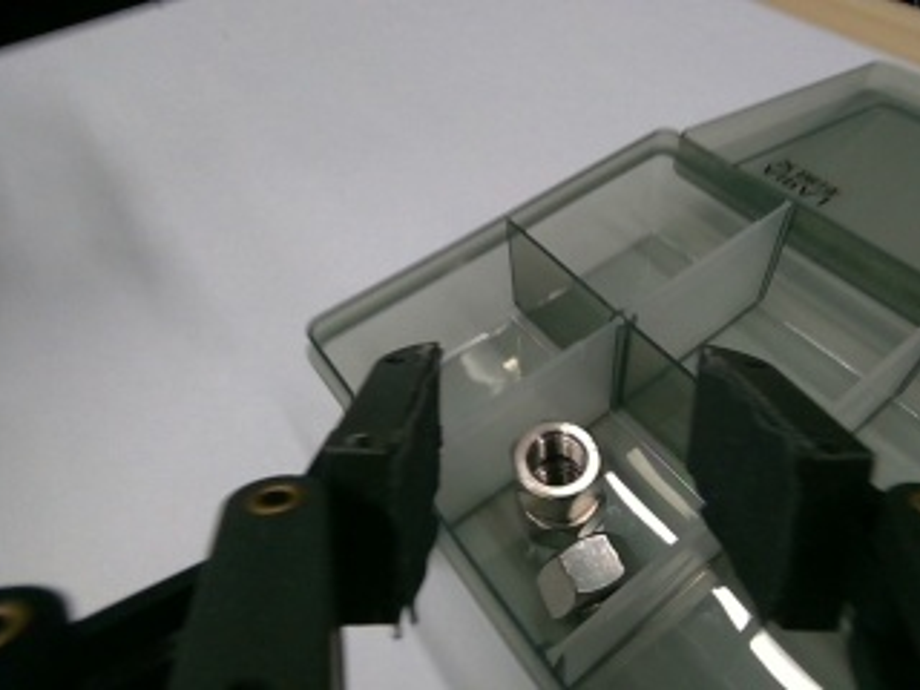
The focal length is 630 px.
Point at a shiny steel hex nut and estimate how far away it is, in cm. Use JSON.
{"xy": [579, 576], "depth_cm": 14.3}
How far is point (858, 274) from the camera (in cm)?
16.8
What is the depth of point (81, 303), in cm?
23.3
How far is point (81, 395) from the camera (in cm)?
20.7
